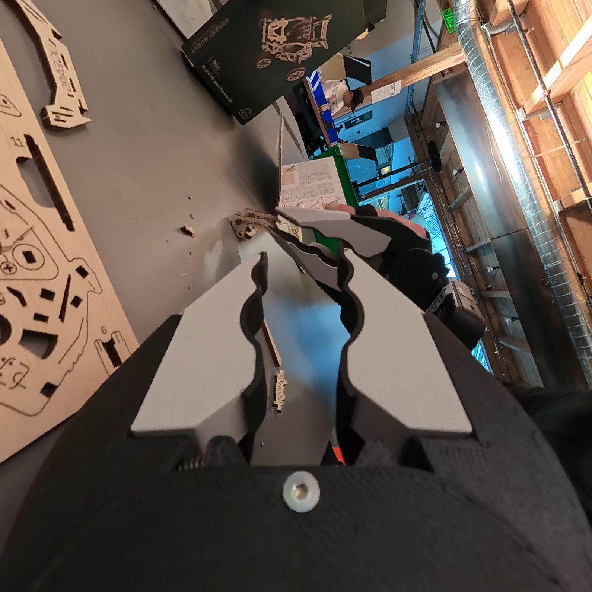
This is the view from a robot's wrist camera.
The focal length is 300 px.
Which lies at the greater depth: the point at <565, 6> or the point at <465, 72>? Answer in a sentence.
Between the point at <565, 6> and the point at <465, 72>, the object deeper in the scene is the point at <465, 72>.

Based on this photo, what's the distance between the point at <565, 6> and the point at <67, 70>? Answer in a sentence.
The point at <565, 6> and the point at <67, 70> are 5056 millimetres apart.

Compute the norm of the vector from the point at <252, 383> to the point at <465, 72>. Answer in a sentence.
The point at <465, 72> lies at a distance from the point at <252, 383> of about 5950 millimetres.

